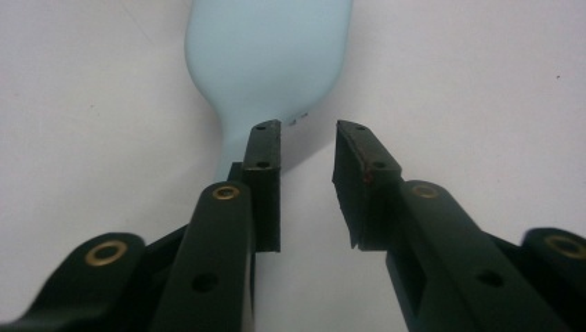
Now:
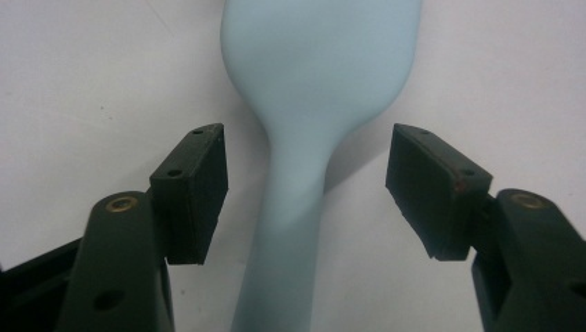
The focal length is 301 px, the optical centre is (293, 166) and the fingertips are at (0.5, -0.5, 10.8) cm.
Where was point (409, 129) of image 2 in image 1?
[347, 124]
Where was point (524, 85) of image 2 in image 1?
[456, 86]
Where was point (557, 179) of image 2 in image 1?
[487, 167]
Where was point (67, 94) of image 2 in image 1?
[63, 95]
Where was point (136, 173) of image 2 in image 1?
[118, 162]
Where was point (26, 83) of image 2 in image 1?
[31, 86]
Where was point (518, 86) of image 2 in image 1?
[451, 87]
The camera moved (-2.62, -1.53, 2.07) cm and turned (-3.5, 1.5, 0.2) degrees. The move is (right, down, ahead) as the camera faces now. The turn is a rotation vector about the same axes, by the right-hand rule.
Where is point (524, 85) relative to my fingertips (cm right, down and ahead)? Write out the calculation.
Match in image 1: (456, 86)
Lens distortion: small
Corrected for the turn = (456, 86) rotated by (3.5, -1.5, -0.2) degrees = (448, 67)
Parallax in x = 448 - 524 = -76 px
Pixels from centre = 448 - 293 = 155 px
Depth = (focal length * move right - pixels from centre * move ahead) / parallax = (301 * (-2.62) - 155 * 2.07) / (-76) = (-788.62 - 320.85) / (-76) = -1109.47 / (-76) = 14.6 cm
Right of the camera ~ 11.4 cm
Down from the camera ~ -4.0 cm
From the fingertips = (right, down, depth) - fingertips = (11.4, -4.0, 14.6) - (0.5, -0.5, 10.8) = (10.9, -3.5, 3.8) cm
Between the fingers? no
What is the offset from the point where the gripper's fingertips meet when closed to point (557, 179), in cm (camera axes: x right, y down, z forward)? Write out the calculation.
Match in image 1: (487, 167)
Lens distortion: small
Corrected for the turn = (487, 167) rotated by (3.5, -1.5, -0.2) degrees = (476, 148)
Parallax in x = 476 - 557 = -81 px
Pixels from centre = 476 - 293 = 183 px
Depth = (focal length * move right - pixels from centre * move ahead) / parallax = (301 * (-2.62) - 183 * 2.07) / (-81) = (-788.62 - 378.81) / (-81) = -1167.43 / (-81) = 14.4 cm
Right of the camera ~ 12.8 cm
Down from the camera ~ 0.6 cm
From the fingertips = (right, down, depth) - fingertips = (12.8, 0.6, 14.4) - (0.5, -0.5, 10.8) = (12.3, 1.1, 3.6) cm
Between the fingers? no
